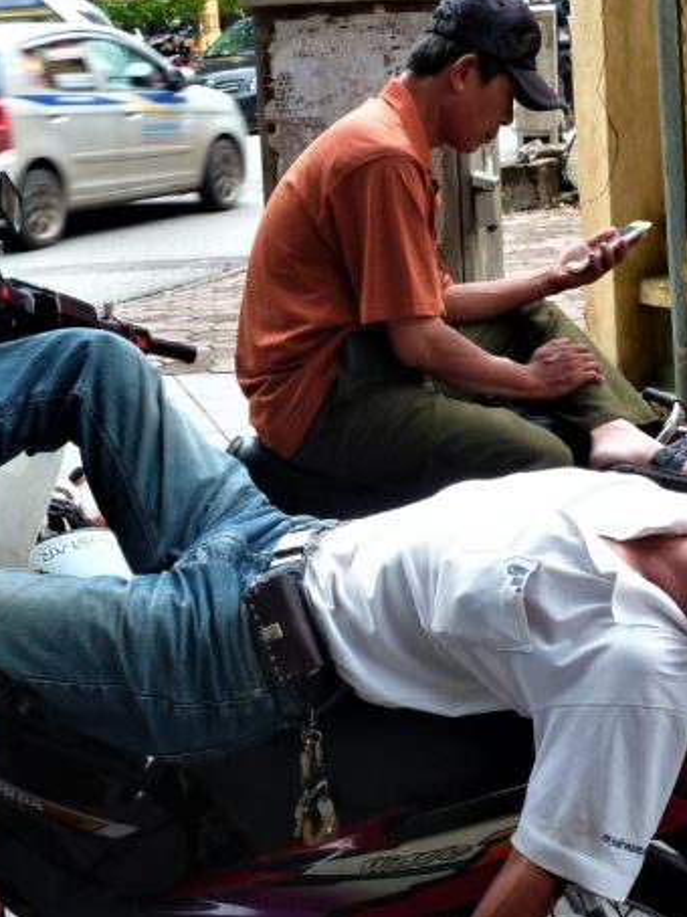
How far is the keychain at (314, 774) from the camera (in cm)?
287.5
